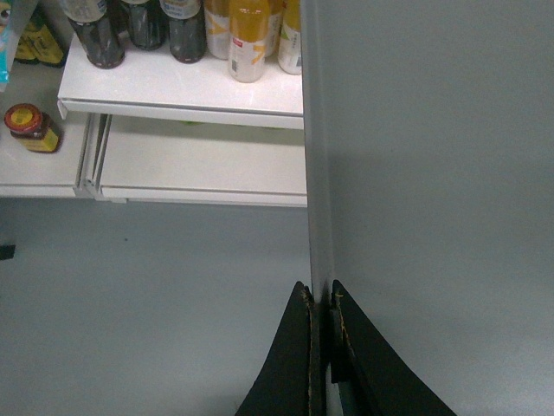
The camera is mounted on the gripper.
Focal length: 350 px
**Question:** How far is the spot at pixel x=473, y=252 from me, looking through this camera in inches? Leave out the unit.
**Answer:** 4.4

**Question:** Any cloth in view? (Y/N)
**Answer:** N

**Question:** Range to the spot at pixel x=436, y=193 in inches? Leave out the unit.
**Answer:** 4.6

**Question:** The small brown jar — depth in inches? Leave out the unit.
**Answer:** 28.8

